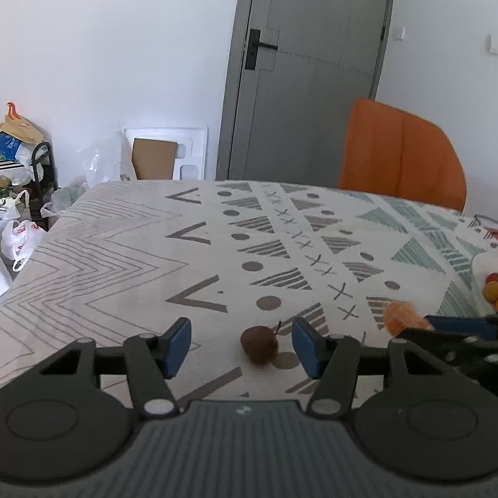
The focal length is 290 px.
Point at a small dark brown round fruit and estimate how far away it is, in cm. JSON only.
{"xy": [259, 343], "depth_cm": 16.8}
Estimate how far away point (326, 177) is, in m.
1.694
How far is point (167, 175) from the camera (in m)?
1.494
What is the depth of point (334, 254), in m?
0.277
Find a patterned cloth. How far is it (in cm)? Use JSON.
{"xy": [236, 256], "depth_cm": 25.7}
